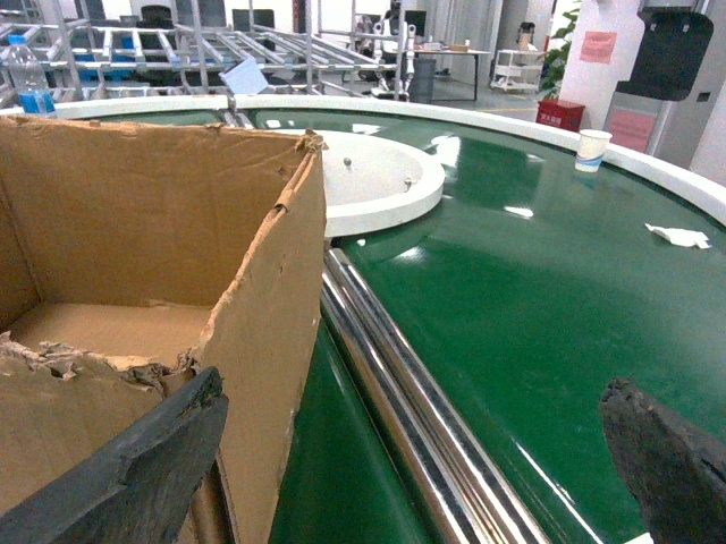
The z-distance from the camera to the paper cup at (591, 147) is 105.8 cm.
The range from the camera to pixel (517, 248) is 72.7 cm.
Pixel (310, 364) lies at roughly 44.5 cm from the camera.
